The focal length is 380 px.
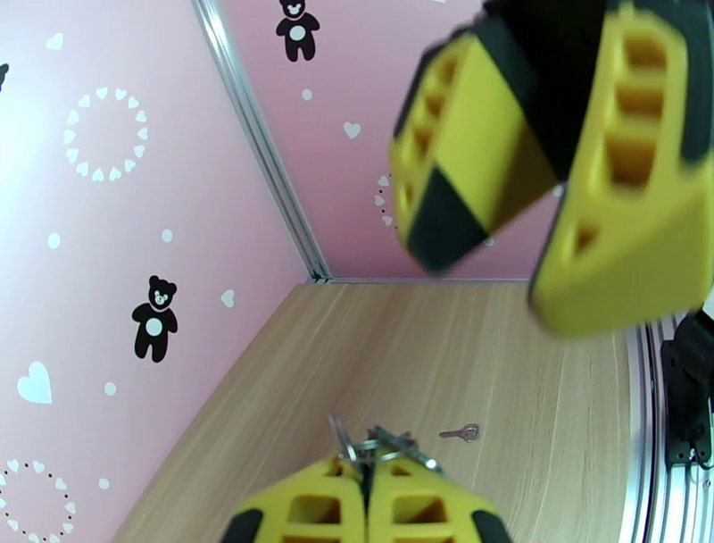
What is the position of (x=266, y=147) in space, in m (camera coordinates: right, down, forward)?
(-0.217, -0.288, 0.765)

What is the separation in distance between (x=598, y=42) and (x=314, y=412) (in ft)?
1.857

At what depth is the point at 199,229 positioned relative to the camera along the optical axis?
664mm

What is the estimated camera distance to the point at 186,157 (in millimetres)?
630

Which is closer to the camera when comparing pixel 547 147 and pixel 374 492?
pixel 374 492

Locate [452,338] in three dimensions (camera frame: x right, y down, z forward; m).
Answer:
(0.139, 0.093, 0.579)

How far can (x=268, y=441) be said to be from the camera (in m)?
0.522

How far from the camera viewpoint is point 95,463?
16.93 inches

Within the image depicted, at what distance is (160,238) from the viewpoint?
23.23 inches

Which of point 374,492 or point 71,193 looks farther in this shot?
point 71,193

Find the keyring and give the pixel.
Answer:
(385, 442)

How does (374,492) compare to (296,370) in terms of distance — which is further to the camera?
(296,370)

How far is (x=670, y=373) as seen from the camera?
1.149 ft

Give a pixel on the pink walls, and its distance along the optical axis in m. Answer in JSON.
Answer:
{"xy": [178, 223], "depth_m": 0.624}

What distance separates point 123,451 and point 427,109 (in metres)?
0.675

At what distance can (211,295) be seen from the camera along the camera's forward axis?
68.5cm

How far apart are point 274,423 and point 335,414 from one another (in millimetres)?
105

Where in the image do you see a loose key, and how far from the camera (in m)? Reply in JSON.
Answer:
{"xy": [463, 433], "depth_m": 0.432}

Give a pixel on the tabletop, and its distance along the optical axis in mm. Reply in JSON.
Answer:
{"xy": [500, 356], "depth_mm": 512}

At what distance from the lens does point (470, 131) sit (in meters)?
0.086

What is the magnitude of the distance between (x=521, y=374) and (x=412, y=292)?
28.8cm
